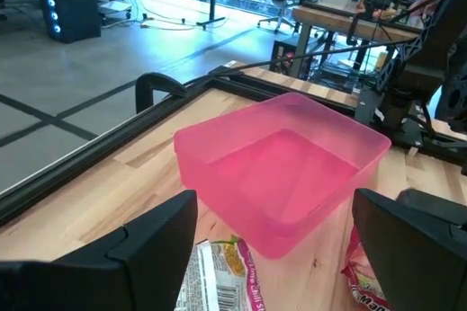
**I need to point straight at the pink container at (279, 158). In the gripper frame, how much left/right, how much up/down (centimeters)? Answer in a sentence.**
Move 2.8 centimetres right and 10.9 centimetres down.

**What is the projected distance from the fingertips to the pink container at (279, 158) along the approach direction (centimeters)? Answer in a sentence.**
The pink container is 32.7 centimetres ahead.

